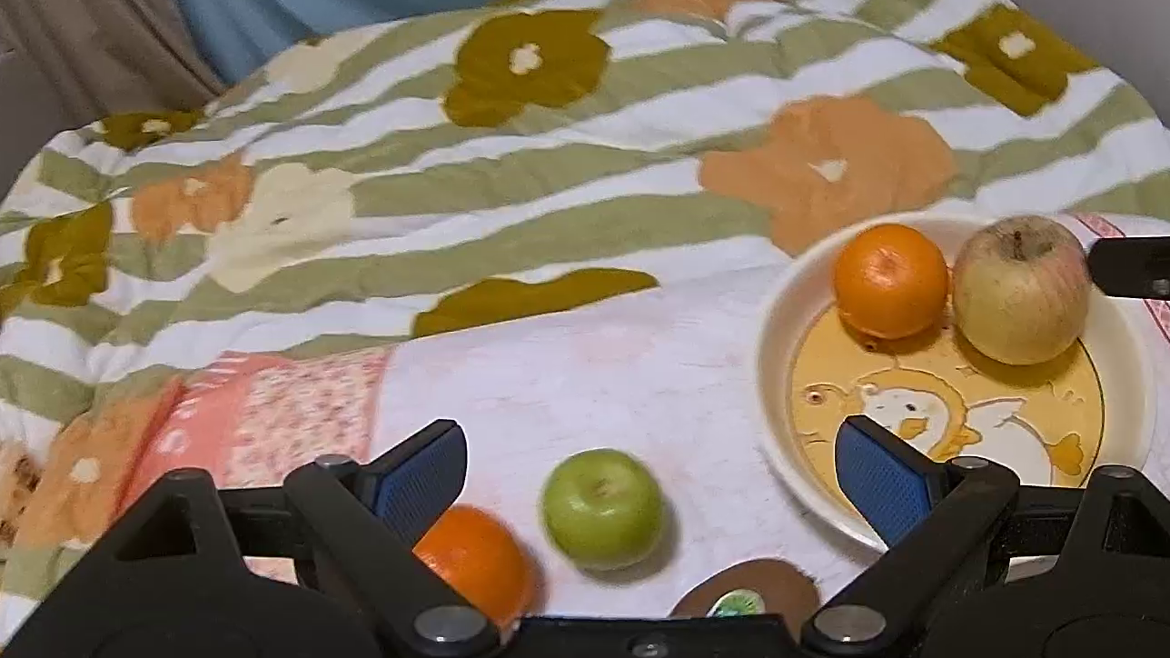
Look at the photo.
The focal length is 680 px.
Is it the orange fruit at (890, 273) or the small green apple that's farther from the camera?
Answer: the orange fruit
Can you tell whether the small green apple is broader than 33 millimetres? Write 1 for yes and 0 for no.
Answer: 1
